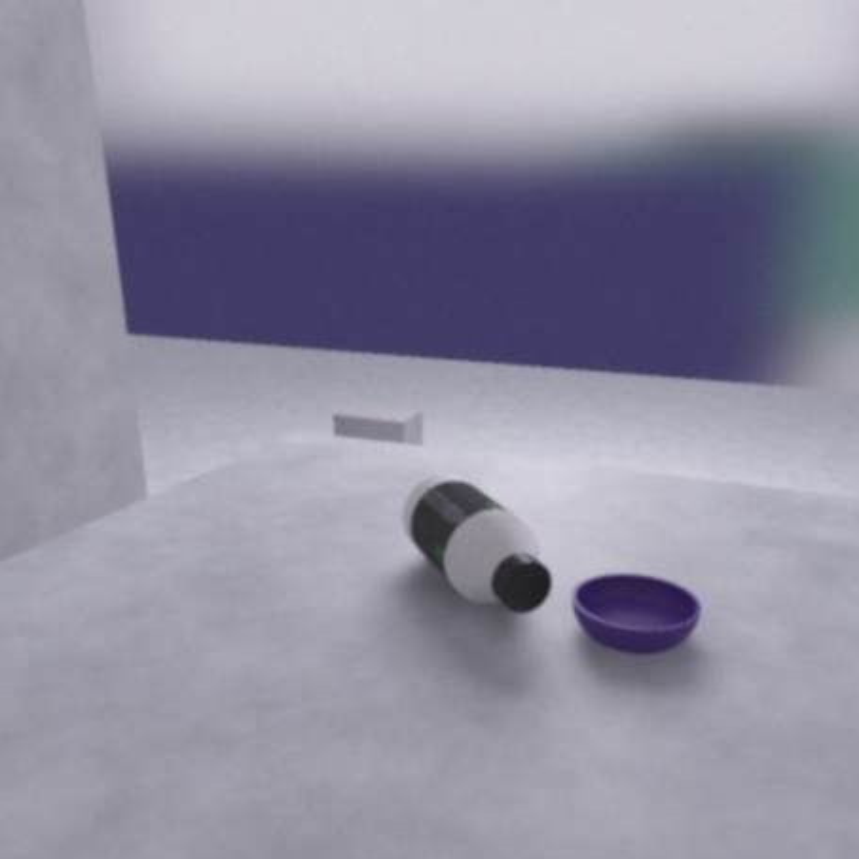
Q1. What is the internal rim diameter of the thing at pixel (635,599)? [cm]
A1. around 6.4 cm

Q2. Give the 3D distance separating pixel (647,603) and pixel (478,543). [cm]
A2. around 10.5 cm

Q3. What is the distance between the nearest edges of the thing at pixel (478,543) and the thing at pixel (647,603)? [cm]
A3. around 1.3 cm

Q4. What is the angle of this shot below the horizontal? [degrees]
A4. around 15 deg

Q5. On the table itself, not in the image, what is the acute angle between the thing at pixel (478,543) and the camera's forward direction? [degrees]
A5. around 21 deg

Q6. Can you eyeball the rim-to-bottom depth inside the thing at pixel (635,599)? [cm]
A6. around 1.4 cm

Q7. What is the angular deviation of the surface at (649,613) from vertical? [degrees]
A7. around 89 deg

